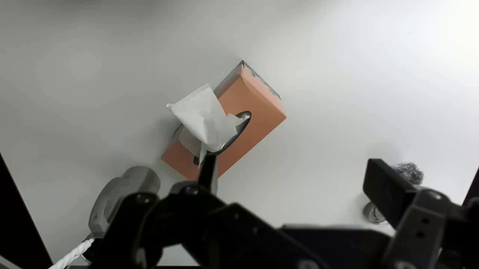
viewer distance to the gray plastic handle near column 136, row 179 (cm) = 65.3
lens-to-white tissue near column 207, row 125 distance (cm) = 43.9
